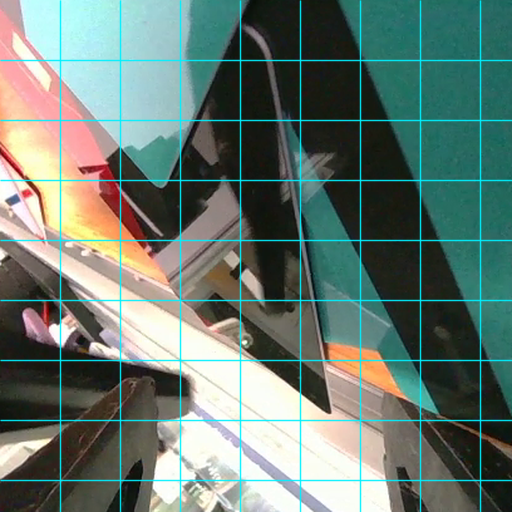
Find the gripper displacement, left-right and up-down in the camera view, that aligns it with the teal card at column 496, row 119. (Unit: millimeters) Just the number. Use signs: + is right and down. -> (16, -64)
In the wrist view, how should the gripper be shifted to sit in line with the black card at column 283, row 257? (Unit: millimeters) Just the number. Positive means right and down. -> (2, -36)
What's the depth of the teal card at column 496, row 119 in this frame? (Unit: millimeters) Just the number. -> 35
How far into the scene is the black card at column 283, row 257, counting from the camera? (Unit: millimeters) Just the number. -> 73
